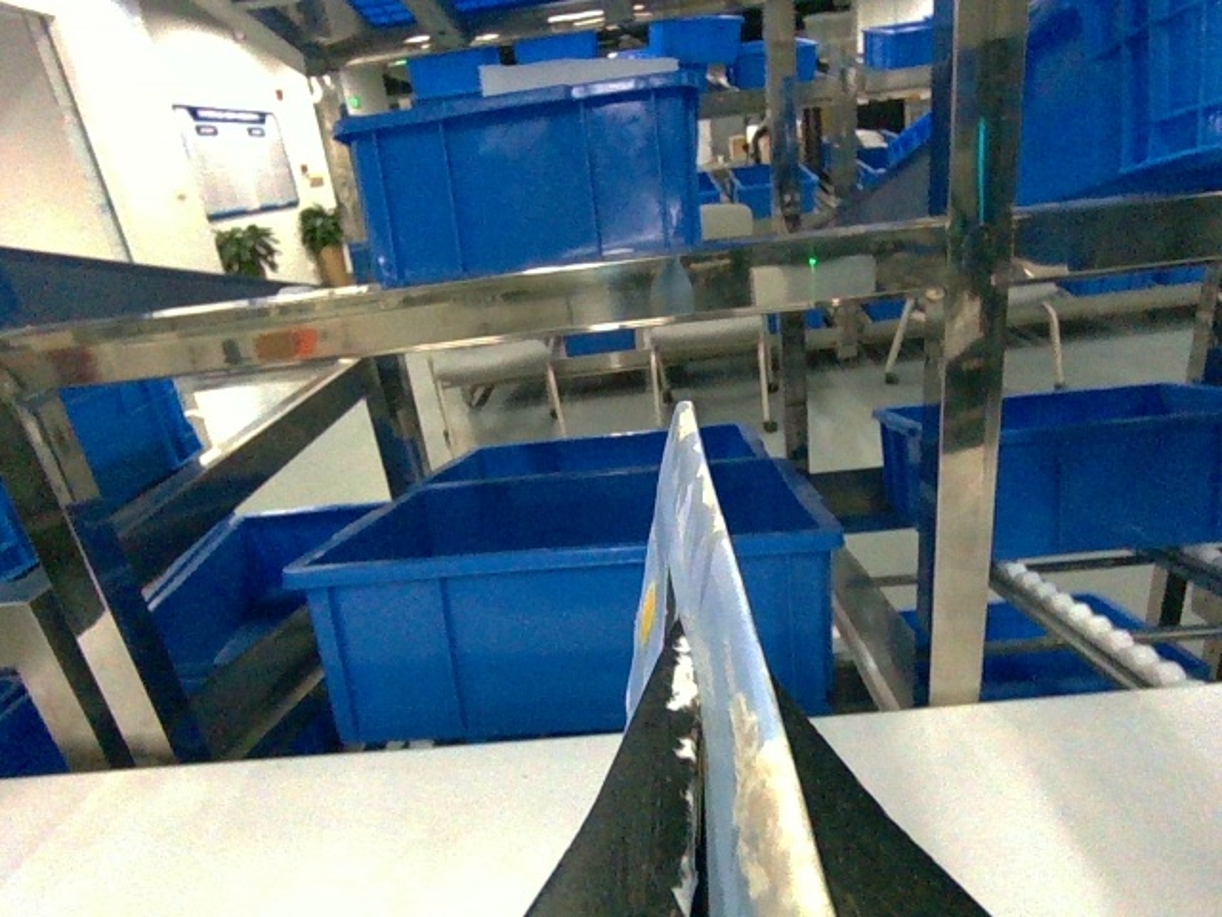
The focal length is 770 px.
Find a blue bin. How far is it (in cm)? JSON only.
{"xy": [566, 172], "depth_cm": 72.9}
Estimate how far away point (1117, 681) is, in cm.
70.3
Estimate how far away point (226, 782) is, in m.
0.59
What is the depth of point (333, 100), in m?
1.10
